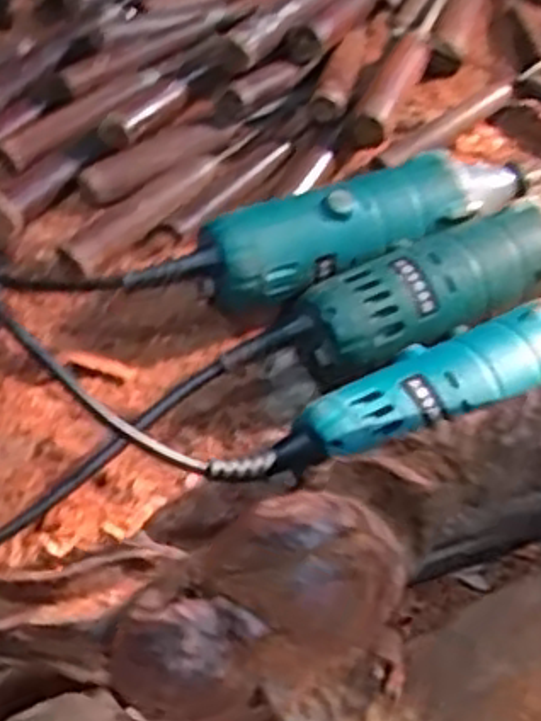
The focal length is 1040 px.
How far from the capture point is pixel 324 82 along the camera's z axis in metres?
0.647

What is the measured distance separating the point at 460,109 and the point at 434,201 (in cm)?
14.0

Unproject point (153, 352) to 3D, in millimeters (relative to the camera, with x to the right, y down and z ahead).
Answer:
(-60, -4, 542)

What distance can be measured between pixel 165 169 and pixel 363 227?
0.136 meters

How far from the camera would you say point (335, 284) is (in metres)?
0.510

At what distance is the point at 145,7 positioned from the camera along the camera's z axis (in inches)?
28.51

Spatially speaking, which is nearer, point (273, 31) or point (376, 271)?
point (376, 271)

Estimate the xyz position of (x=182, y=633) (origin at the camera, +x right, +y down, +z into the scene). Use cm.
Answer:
(-1.3, 4.0, 15.4)

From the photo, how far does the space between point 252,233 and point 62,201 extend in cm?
14.1

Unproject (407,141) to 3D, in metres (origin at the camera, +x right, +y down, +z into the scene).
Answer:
(0.086, -0.137, 0.655)

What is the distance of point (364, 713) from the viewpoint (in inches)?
6.78

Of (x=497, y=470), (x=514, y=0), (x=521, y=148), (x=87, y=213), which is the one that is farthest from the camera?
(x=514, y=0)

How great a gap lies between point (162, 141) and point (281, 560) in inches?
19.43

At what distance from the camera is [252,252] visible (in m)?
0.526

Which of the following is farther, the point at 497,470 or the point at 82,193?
the point at 82,193

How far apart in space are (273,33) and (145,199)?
5.76 inches

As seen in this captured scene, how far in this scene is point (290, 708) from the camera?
17.4 centimetres

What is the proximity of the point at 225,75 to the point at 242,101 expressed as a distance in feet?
0.115

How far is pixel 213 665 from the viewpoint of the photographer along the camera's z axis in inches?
6.00

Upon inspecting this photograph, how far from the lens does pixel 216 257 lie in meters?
0.521

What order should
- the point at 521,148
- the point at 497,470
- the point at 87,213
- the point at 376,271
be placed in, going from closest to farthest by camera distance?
the point at 497,470 < the point at 376,271 < the point at 87,213 < the point at 521,148

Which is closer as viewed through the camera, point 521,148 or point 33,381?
point 33,381

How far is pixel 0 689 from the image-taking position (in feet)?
0.856
